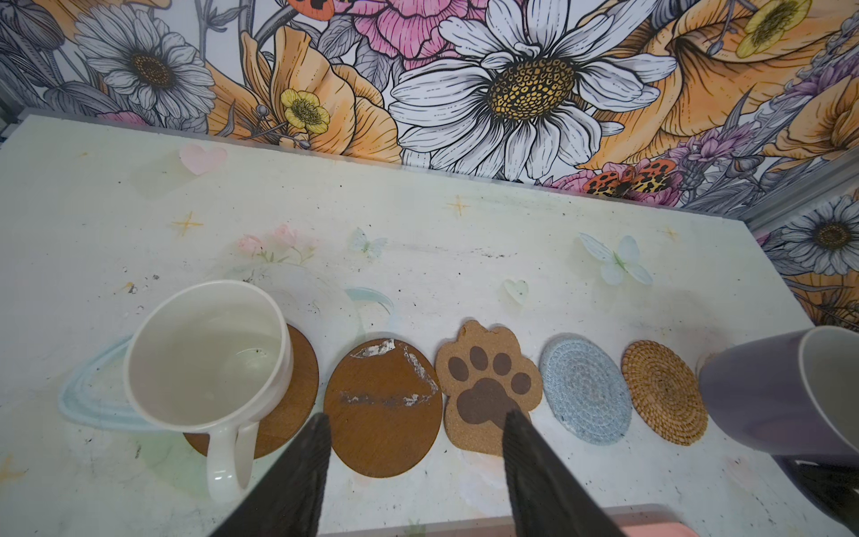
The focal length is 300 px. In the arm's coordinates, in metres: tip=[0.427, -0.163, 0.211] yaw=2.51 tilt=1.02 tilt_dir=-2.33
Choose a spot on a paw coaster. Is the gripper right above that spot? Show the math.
Paw coaster: pixel (488, 385)
Where the gripper would land: (372, 444)
Offset right in the image ~ 0.114 m
Offset up in the image ~ 0.050 m
Image right, in the arm's axes = (cos(yaw), sin(yaw)) = (cos(2.51), sin(2.51)) = (-0.807, 0.590)
Image up, in the arm's axes = (-sin(yaw), cos(yaw)) = (-0.590, -0.807)
Move = offset right * image right + offset up * image up = 0.114 * (-0.807, 0.590) + 0.050 * (-0.590, -0.807) = (-0.121, 0.027) m
Goal = tip + move = (0.427, -0.163) + (-0.121, 0.027) = (0.306, -0.136) m
Distance to move = sqrt((-0.121)**2 + 0.027**2) = 0.124 m
Lined up (within 0.02 m)? 0.124 >= 0.02, so no
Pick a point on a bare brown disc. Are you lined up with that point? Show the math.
Bare brown disc: pixel (381, 408)
Where the gripper would land: (372, 444)
Offset right in the image ~ 0.006 m
Offset up in the image ~ 0.027 m
Image right, in the arm's axes = (cos(yaw), sin(yaw)) = (cos(2.51), sin(2.51)) = (-0.807, 0.590)
Image up, in the arm's axes = (-sin(yaw), cos(yaw)) = (-0.590, -0.807)
Move = offset right * image right + offset up * image up = 0.006 * (-0.807, 0.590) + 0.027 * (-0.590, -0.807) = (-0.021, -0.018) m
Goal = tip + move = (0.427, -0.163) + (-0.021, -0.018) = (0.406, -0.181) m
Distance to move = sqrt((-0.021)**2 + (-0.018)**2) = 0.028 m
Lined up (within 0.02 m)? 0.028 >= 0.02, so no
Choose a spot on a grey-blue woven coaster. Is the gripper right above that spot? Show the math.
Grey-blue woven coaster: pixel (585, 391)
Where the gripper would land: (372, 444)
Offset right in the image ~ 0.227 m
Offset up in the image ~ 0.048 m
Image right, in the arm's axes = (cos(yaw), sin(yaw)) = (cos(2.51), sin(2.51)) = (-0.807, 0.590)
Image up, in the arm's axes = (-sin(yaw), cos(yaw)) = (-0.590, -0.807)
Move = offset right * image right + offset up * image up = 0.227 * (-0.807, 0.590) + 0.048 * (-0.590, -0.807) = (-0.212, 0.095) m
Goal = tip + move = (0.427, -0.163) + (-0.212, 0.095) = (0.215, -0.068) m
Distance to move = sqrt((-0.212)**2 + 0.095**2) = 0.232 m
Lined up (within 0.02 m)? 0.232 >= 0.02, so no
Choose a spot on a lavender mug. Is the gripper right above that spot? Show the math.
Lavender mug: pixel (763, 394)
Where the gripper would land: (372, 444)
Offset right in the image ~ 0.299 m
Offset up in the image ~ 0.032 m
Image right, in the arm's axes = (cos(yaw), sin(yaw)) = (cos(2.51), sin(2.51)) = (-0.807, 0.590)
Image up, in the arm's axes = (-sin(yaw), cos(yaw)) = (-0.590, -0.807)
Move = offset right * image right + offset up * image up = 0.299 * (-0.807, 0.590) + 0.032 * (-0.590, -0.807) = (-0.260, 0.151) m
Goal = tip + move = (0.427, -0.163) + (-0.260, 0.151) = (0.167, -0.012) m
Distance to move = sqrt((-0.260)**2 + 0.151**2) = 0.301 m
Lined up (within 0.02 m)? 0.301 >= 0.02, so no
